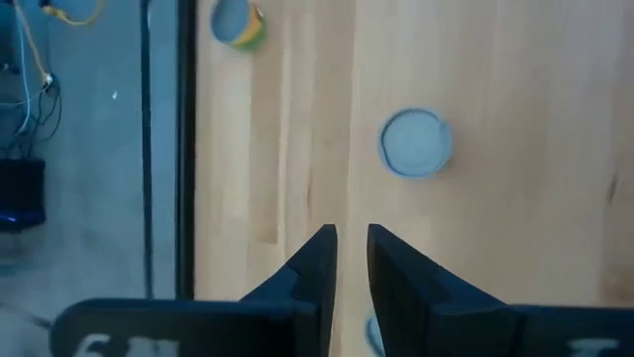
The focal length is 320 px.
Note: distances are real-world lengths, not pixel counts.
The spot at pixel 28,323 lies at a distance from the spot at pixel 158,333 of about 3512 mm.
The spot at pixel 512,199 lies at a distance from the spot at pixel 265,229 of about 286 mm.
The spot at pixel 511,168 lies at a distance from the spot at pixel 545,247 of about 78 mm.
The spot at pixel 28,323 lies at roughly 2488 mm from the camera.
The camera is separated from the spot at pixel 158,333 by 36 mm.
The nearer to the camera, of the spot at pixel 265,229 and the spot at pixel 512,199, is the spot at pixel 512,199.
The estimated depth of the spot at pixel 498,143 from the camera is 303 mm.
